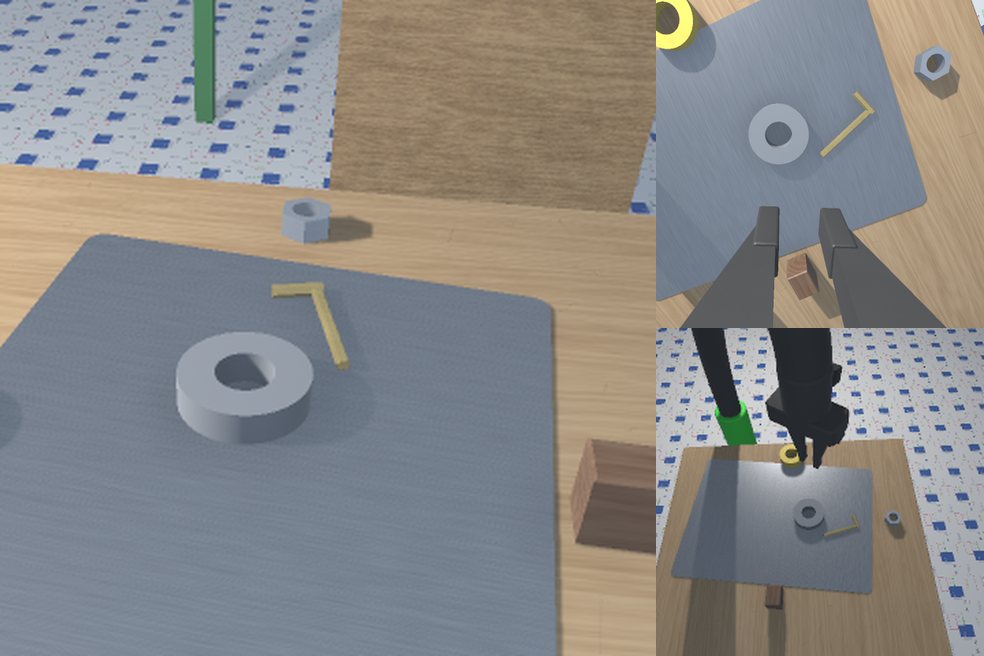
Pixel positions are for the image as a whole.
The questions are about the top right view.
Sideways move to line up with the hex key, please. I need it in inches.

Right by 3.1 inches

What lateral correction lines the TCP up with the nut? I need it in inches.

Right by 6.8 inches

What's the distance from the claw tips to the block? I need it in inches.

10.1 inches

Along the approach vector, what's the offset from the TCP to the nut? I need it in inches.

8.6 inches

What's the tool-frame vertical offset between the gripper's line and the nut? I need it in inches.

Up by 3.1 inches

